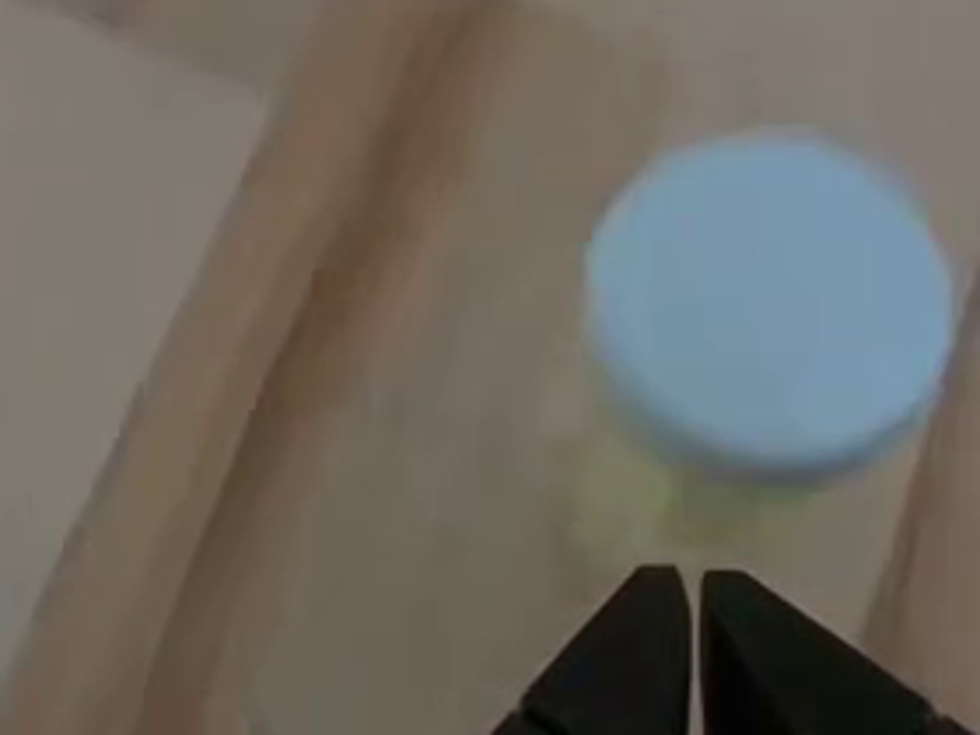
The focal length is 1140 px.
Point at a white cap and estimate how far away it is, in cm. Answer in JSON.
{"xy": [768, 267], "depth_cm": 8.5}
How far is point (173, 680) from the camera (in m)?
0.131
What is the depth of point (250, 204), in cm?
14.3
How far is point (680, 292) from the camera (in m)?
0.084
